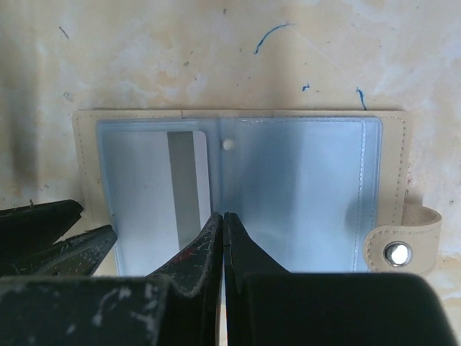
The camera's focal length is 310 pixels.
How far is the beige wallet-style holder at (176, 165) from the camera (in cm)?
16.0
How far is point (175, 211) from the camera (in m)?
0.162
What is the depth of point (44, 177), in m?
0.179
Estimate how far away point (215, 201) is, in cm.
15.6
